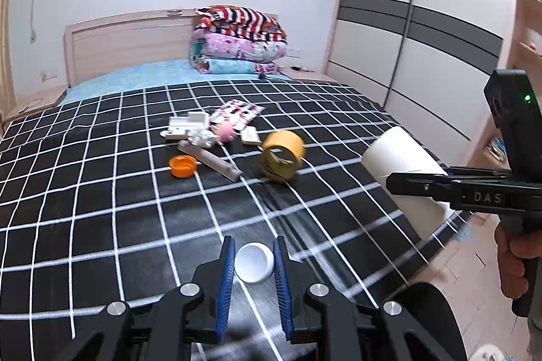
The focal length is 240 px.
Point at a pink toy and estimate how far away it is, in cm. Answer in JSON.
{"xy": [225, 130], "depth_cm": 31.4}
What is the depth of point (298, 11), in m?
1.790
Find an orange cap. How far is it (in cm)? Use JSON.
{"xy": [183, 166], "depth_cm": 26.5}
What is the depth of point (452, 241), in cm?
23.2
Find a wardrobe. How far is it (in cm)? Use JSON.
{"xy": [424, 33], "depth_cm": 119.8}
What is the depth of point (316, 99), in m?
0.497
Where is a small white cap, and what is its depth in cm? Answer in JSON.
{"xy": [253, 264], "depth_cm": 11.2}
